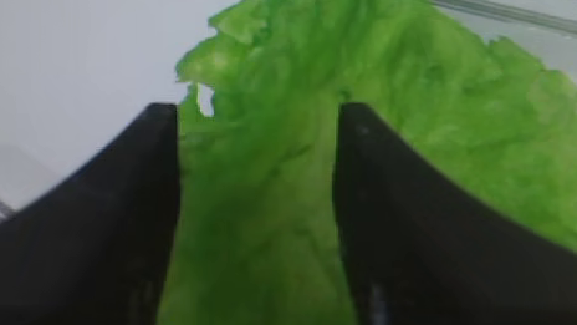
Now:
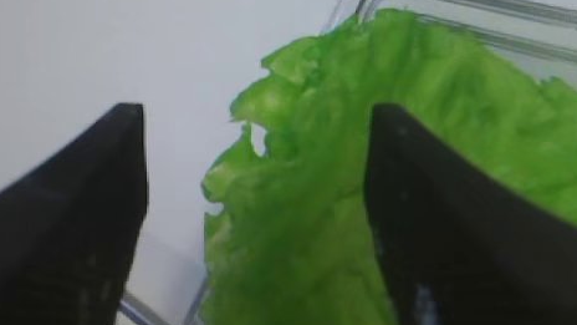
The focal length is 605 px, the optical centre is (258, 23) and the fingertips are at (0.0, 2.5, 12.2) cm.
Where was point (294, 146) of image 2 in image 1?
[240, 106]
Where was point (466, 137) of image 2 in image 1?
[414, 95]
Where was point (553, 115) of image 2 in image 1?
[500, 74]
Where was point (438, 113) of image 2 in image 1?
[386, 72]
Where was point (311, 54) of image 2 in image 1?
[260, 13]
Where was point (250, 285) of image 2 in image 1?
[194, 249]
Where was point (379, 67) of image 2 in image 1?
[327, 26]
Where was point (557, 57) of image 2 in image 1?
[506, 16]
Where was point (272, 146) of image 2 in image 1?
[218, 106]
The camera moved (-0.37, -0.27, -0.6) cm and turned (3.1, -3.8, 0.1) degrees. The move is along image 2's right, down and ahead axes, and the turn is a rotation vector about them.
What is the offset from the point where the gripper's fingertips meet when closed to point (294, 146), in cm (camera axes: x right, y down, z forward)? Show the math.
Match in image 1: (240, 106)
Lens distortion: small
Without the rotation = (240, 106) rotated by (-3.1, 3.8, -0.1) degrees = (280, 140)
Shift in x = 280 - 294 = -14 px
Pixels from centre = 280 - 258 = 22 px
Depth = (focal length · move right - pixels from centre · move ahead) / shift = (605 · (-0.37) - 22 · (-0.6)) / (-14) = (-223.85 - (-13.2)) / (-14) = -210.65 / (-14) = 15.0 cm
Right of the camera = (x - centre x) · depth / focal length = (294 - 258) · 15.0 / 605 = 0.9 cm
Down from the camera = (y - centre y) · depth / focal length = (146 - 23) · 15.0 / 605 = 3.0 cm
From the fingertips = (right, down, depth) - fingertips = (0.9, 3.0, 15.0) - (0.0, 2.5, 12.2) = (0.9, 0.5, 2.8) cm
Would the fingertips close on that exact spot? no
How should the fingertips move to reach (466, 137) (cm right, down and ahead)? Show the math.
Match in image 1: (414, 95)
Lens distortion: small
Without the rotation = (414, 95) rotated by (-3.1, 3.8, -0.1) degrees = (459, 130)
Shift in x = 459 - 466 = -7 px, too small to triangulate
Depth by eye ≈ 17.6 cm
Right of the camera = (x - centre x) · depth / focal length = (466 - 258) · 17.6 / 605 = 6.1 cm
Down from the camera = (y - centre y) · depth / focal length = (137 - 23) · 17.6 / 605 = 3.3 cm
From the fingertips = (right, down, depth) - fingertips = (6.1, 3.3, 17.6) - (0.0, 2.5, 12.2) = (6.1, 0.8, 5.4) cm
Would the fingertips close on that exact spot? no
